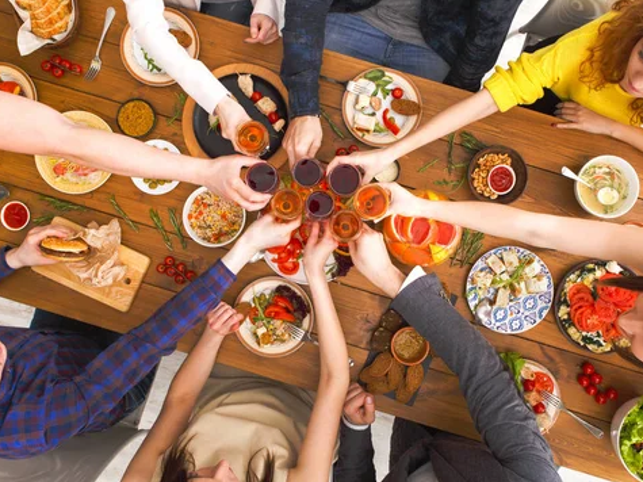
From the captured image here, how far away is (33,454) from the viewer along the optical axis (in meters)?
1.52

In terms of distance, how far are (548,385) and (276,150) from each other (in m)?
1.15

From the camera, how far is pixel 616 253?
147 cm

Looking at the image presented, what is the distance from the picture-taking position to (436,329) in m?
1.45

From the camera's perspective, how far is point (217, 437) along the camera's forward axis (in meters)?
1.62

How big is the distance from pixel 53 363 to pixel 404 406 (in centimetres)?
115

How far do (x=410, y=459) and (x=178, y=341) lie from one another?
87 centimetres

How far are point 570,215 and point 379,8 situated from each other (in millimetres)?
1167

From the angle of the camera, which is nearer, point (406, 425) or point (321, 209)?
point (321, 209)

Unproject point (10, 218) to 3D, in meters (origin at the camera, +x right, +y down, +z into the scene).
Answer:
(-1.03, -0.07, 1.62)

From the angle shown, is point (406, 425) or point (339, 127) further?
point (406, 425)

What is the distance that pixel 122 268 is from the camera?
62.6 inches

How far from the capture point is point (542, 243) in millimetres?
1508

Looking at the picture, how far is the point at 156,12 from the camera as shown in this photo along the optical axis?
1.49 meters

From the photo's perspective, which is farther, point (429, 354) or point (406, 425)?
point (406, 425)

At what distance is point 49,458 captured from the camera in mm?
1610

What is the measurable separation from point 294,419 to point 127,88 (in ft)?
4.22

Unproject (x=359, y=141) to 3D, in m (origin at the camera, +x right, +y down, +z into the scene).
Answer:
(0.13, -0.34, 1.62)

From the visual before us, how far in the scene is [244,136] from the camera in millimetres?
1511

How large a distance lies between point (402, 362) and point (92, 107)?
4.35 feet

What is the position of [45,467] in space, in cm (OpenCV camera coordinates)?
(-88, 73, 159)
